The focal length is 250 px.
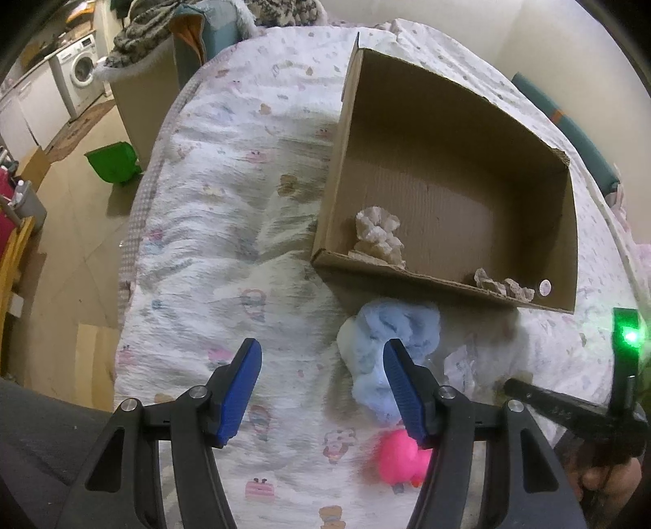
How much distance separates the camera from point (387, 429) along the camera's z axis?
0.576ft

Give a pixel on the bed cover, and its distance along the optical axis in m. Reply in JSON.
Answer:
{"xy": [228, 228], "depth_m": 0.225}

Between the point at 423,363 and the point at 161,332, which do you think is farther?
the point at 423,363

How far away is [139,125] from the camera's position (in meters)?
0.545

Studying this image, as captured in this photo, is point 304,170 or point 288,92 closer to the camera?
point 304,170

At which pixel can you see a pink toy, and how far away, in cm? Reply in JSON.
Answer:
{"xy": [401, 460], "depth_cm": 13.5}

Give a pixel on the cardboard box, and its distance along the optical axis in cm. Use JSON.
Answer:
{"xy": [444, 285], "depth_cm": 15.2}

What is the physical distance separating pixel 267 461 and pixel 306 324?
4.67 inches

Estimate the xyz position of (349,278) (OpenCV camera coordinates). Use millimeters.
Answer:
(24, 2, 223)

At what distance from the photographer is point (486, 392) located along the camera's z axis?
0.197m

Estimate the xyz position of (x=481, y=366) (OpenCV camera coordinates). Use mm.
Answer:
(163, 92, 209)

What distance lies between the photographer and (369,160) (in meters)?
0.247

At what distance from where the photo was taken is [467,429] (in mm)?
54

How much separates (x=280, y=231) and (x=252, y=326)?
3.83 inches

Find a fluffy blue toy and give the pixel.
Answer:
(379, 344)

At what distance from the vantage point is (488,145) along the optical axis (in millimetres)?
215

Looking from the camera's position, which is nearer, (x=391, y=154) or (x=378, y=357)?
(x=378, y=357)

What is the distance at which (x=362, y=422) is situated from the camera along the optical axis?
17.5cm

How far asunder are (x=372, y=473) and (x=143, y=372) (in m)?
0.202

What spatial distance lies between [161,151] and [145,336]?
0.786 ft

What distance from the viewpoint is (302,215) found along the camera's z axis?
243 millimetres
